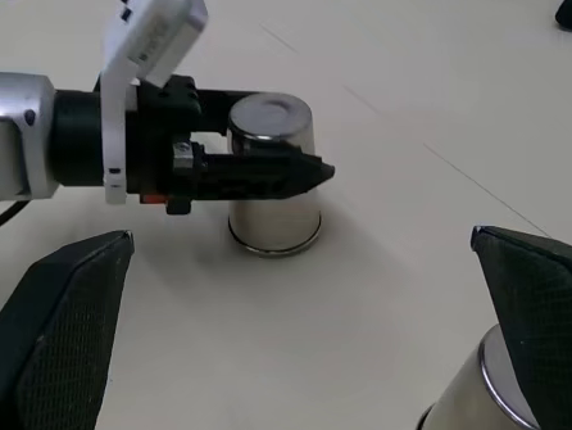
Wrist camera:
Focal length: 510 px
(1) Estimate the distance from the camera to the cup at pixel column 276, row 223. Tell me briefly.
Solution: Estimated at 30.6 centimeters.
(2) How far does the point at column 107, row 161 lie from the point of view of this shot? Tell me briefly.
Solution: That's 23.0 centimeters.
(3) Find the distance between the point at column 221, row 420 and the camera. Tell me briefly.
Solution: Close to 23.9 centimeters.
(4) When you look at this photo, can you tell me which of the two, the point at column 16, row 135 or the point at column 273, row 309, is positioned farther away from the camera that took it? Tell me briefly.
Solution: The point at column 273, row 309 is farther.
